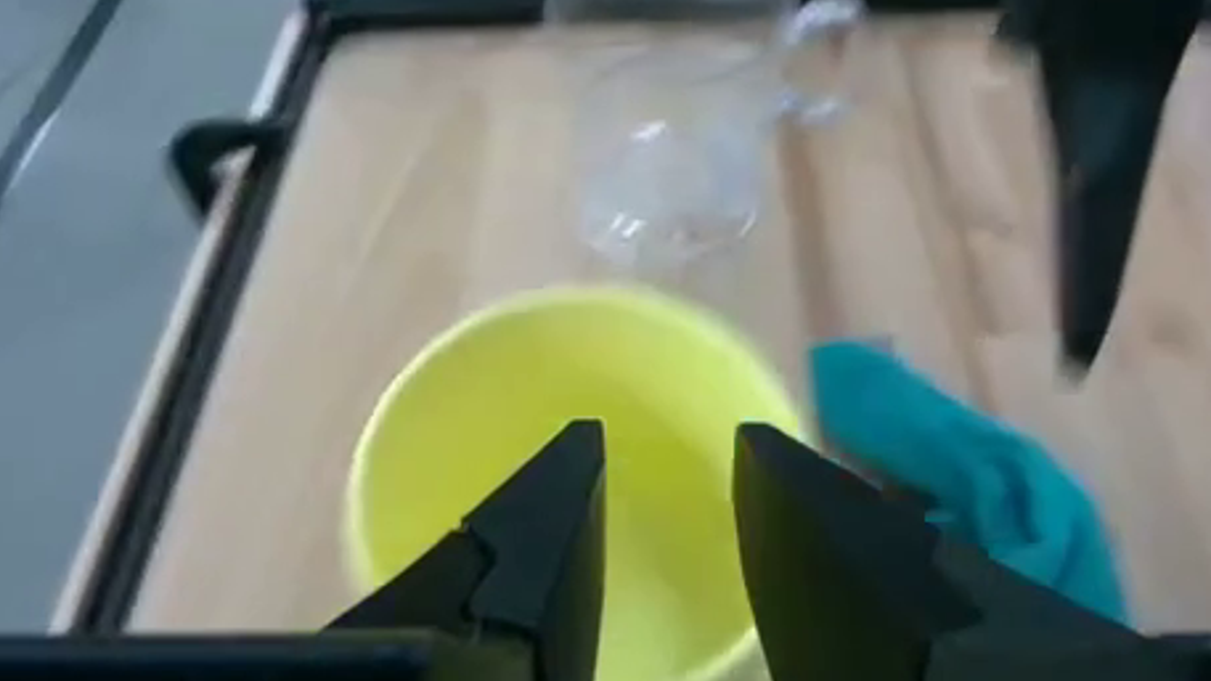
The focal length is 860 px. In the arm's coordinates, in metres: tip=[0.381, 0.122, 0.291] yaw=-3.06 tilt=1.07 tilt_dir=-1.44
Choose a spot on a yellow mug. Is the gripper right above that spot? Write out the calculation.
Yellow mug: at (613, 353)
Where the gripper would land: below the picture
Gap right in the picture: about -0.011 m
Gap up in the picture: about 0.059 m
Picture right, in the arm's axes = (cos(yaw), sin(yaw)) = (cos(-3.06), sin(-3.06)) = (-0.997, -0.082)
Picture up, in the arm's axes = (-sin(yaw), cos(yaw)) = (0.082, -0.997)
Move = gap right * picture right + gap up * picture up = -0.011 * (-0.997, -0.082) + 0.059 * (0.082, -0.997) = (0.016, -0.058) m
Goal = tip + move = (0.381, 0.122) + (0.016, -0.058) = (0.397, 0.064) m
Length of the move = sqrt(0.016^2 + (-0.058)^2) = 0.060 m
Lined up (within 0.02 m)? 0.060 >= 0.02, so no
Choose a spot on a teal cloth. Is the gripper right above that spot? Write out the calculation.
Teal cloth: at (1013, 502)
Where the gripper would land: below the picture
Gap right in the picture: about 0.132 m
Gap up in the picture: about 0.107 m
Picture right, in the arm's axes = (cos(yaw), sin(yaw)) = (cos(-3.06), sin(-3.06)) = (-0.997, -0.082)
Picture up, in the arm's axes = (-sin(yaw), cos(yaw)) = (0.082, -0.997)
Move = gap right * picture right + gap up * picture up = 0.132 * (-0.997, -0.082) + 0.107 * (0.082, -0.997) = (-0.123, -0.118) m
Goal = tip + move = (0.381, 0.122) + (-0.123, -0.118) = (0.258, 0.004) m
Length of the move = sqrt((-0.123)^2 + (-0.118)^2) = 0.170 m
Lined up (within 0.02 m)? 0.170 >= 0.02, so no
